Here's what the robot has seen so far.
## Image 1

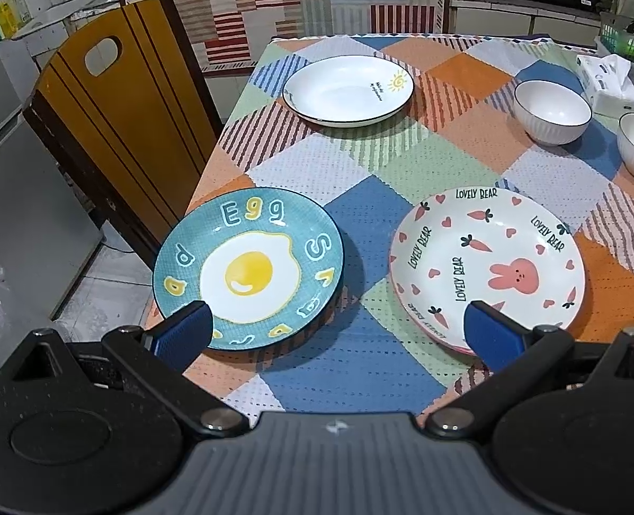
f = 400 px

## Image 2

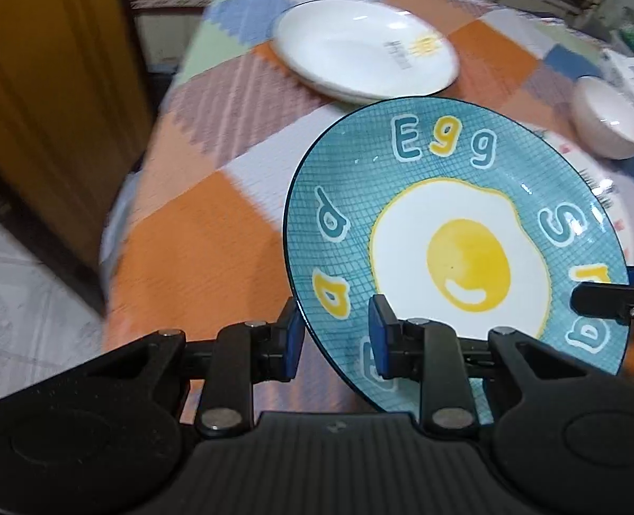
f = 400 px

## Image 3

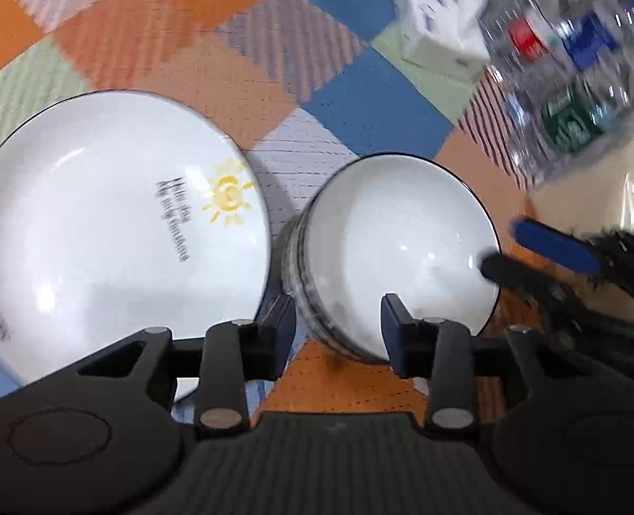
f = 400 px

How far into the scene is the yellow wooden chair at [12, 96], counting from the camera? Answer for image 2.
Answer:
30.5 centimetres
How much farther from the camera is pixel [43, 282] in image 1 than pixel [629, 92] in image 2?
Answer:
79.9 centimetres
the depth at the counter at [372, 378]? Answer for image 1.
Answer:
33.2 centimetres
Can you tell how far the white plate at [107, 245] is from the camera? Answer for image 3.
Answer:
22.8 centimetres
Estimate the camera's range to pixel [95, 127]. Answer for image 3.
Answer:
22.5 centimetres
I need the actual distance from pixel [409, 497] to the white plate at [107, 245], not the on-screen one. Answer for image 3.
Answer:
23.7 centimetres
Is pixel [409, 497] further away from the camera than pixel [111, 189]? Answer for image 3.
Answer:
no
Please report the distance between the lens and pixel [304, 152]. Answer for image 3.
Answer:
31.5 centimetres
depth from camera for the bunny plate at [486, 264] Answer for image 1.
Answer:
37.6 centimetres
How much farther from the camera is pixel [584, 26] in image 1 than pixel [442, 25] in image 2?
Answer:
66.1 centimetres
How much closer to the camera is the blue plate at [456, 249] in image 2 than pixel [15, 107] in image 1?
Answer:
73.2 centimetres
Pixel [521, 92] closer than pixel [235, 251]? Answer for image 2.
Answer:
no
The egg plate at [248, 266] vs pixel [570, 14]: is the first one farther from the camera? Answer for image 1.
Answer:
no
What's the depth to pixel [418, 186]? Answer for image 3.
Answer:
21.0 centimetres
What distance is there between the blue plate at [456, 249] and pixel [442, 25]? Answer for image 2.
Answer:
43.5 centimetres
